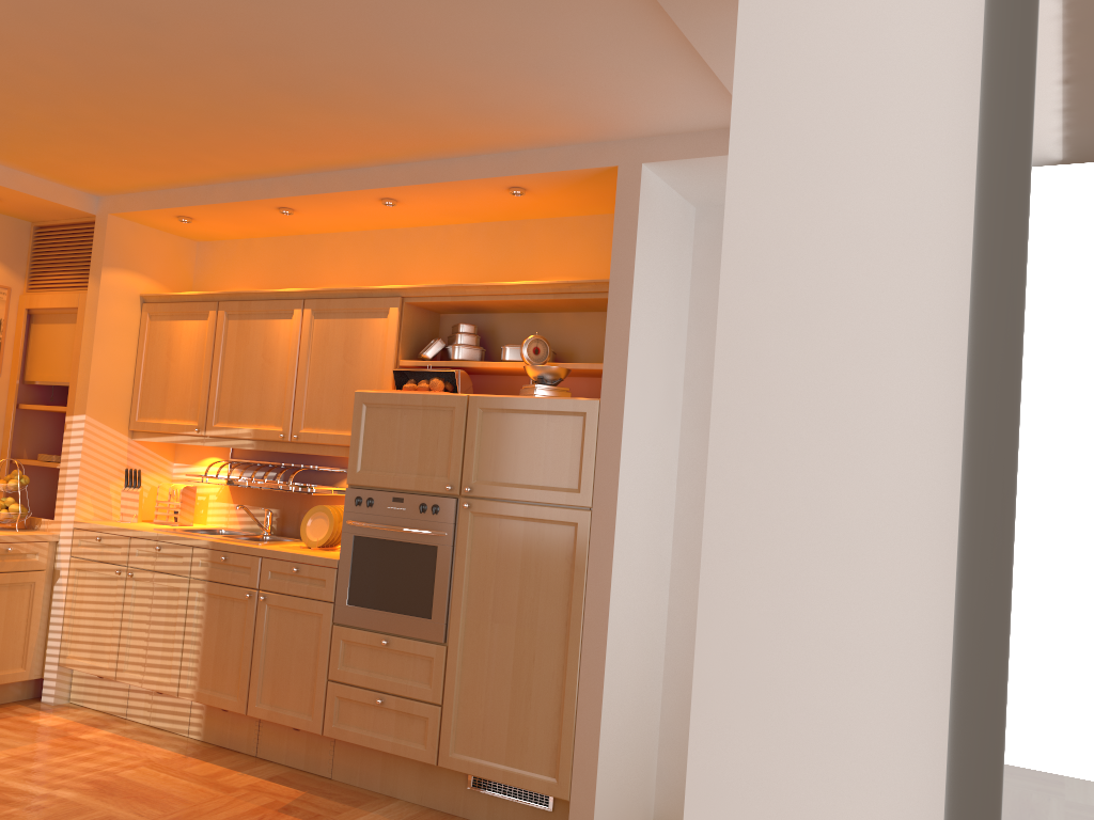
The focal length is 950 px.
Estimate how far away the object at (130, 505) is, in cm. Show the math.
Endpoints: (131, 487), (130, 522)
Physical size ≈ 19.0 cm
Size in the image = √((131 − 130)² + (522 − 487)²) = 35 px
Distance = focal length × physical size / size in the image = 950 × 19.0 / 35 = 515.7 cm
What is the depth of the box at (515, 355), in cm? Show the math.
Endpoints: (501, 353), (555, 353)
Physical size ≈ 24.7 cm
Size in the image = 555 − 501 = 54 px
Distance = focal length × physical size / size in the image = 950 × 24.7 / 54 = 434.5 cm
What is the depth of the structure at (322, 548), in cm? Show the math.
Endpoints: (305, 549), (340, 547)
Physical size ≈ 16.9 cm
Size in the image = √((340 − 305)² + (549 − 547)²) = 35 px
Distance = focal length × physical size / size in the image = 950 × 16.9 / 35 = 458.7 cm
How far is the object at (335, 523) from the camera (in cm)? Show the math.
Endpoints: (333, 505), (328, 547)
Physical size ≈ 20.1 cm
Size in the image = √((333 − 328)² + (547 − 505)²) = 42 px
Distance = focal length × physical size / size in the image = 950 × 20.1 / 42 = 454.6 cm
